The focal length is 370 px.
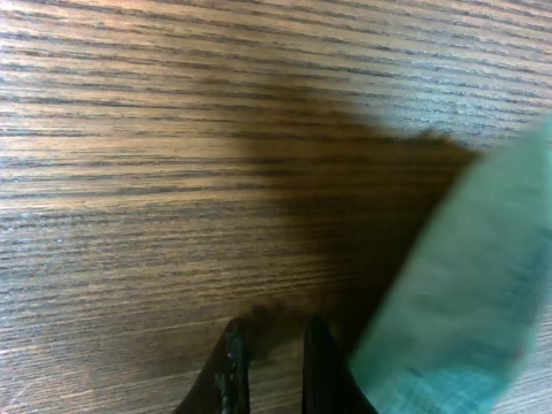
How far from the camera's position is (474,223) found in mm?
108

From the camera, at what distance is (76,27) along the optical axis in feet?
0.221

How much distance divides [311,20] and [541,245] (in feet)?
0.348

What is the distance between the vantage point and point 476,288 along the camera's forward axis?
11.4 centimetres

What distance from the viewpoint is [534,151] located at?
4.42 inches

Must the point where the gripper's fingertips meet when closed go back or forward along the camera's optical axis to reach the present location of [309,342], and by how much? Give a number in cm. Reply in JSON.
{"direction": "back", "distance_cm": 1.7}

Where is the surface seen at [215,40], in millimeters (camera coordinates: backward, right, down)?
(-76, -12, -34)

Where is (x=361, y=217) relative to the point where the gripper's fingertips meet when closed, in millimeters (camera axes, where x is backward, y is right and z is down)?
(-5, 22, -31)

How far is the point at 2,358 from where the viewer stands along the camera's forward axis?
0.081m

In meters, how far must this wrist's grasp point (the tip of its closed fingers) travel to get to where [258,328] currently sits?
0.008

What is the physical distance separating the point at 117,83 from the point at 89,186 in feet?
0.070

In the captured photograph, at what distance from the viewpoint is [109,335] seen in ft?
0.286

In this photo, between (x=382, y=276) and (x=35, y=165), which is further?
(x=382, y=276)

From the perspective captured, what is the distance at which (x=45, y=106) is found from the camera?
0.070 m

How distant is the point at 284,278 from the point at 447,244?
0.050 metres

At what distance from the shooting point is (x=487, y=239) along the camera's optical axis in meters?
0.111

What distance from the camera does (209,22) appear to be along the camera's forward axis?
2.92 inches

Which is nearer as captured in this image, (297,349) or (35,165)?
(35,165)

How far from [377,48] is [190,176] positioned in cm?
5.3

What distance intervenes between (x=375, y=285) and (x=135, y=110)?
0.260ft

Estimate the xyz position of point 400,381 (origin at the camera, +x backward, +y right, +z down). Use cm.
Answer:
(-11.4, 3.9, 5.4)

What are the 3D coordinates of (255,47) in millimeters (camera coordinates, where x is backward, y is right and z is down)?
(-78, -4, -33)

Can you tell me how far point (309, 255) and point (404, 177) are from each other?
33 millimetres

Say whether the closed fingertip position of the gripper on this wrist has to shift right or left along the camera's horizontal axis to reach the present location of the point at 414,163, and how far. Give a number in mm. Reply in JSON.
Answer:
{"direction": "right", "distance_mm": 36}

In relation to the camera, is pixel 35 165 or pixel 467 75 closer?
pixel 35 165
